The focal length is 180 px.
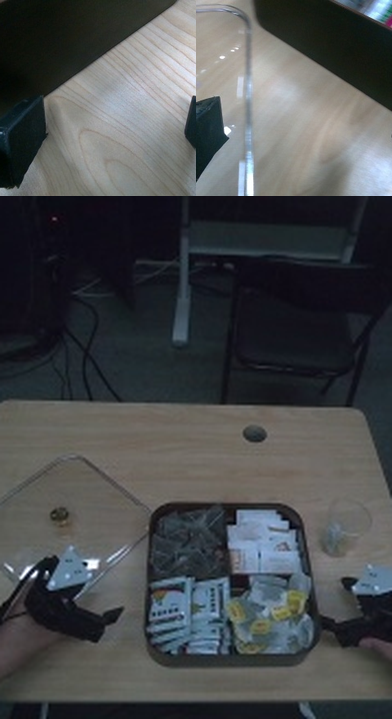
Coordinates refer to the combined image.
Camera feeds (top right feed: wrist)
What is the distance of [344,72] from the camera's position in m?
0.152

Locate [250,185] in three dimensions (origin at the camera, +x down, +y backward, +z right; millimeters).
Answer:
(58, -118, -29)

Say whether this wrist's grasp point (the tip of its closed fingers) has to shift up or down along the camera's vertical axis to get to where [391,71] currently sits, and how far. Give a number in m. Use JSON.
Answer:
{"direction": "up", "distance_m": 0.026}

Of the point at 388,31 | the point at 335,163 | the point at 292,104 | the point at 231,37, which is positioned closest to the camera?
the point at 388,31

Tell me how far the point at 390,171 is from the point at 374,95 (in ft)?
0.190

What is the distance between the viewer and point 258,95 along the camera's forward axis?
0.497 feet

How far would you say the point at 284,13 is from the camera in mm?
153

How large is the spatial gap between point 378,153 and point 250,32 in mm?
166

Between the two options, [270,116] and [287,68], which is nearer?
[270,116]

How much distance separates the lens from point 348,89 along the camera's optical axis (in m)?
0.156

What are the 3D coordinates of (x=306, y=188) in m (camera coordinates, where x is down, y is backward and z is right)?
(0.060, -0.118, 0.008)

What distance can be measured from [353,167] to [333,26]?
101 millimetres

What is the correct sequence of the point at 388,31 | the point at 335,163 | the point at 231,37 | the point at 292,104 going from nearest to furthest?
the point at 388,31 < the point at 335,163 < the point at 292,104 < the point at 231,37

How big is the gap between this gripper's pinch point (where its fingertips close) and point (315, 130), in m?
0.031

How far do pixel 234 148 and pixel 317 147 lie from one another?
0.061 metres

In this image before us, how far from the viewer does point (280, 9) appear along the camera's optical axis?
0.153 meters

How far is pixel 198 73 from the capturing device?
162 millimetres

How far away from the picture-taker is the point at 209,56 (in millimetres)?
172

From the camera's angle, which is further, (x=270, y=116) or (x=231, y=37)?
(x=231, y=37)

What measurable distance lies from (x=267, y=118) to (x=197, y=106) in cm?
7.1

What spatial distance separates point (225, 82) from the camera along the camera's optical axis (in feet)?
0.515

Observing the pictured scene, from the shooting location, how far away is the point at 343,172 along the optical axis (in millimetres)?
123

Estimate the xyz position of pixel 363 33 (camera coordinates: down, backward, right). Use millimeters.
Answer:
(-42, -116, 45)

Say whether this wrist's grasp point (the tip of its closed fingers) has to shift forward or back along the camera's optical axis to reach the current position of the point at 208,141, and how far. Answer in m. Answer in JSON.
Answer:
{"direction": "back", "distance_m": 0.039}

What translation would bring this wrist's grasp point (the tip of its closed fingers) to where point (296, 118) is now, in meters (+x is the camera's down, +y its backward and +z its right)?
(0.008, -0.029, -0.006)

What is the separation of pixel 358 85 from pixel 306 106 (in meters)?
0.048

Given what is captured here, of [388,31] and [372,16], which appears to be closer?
[388,31]
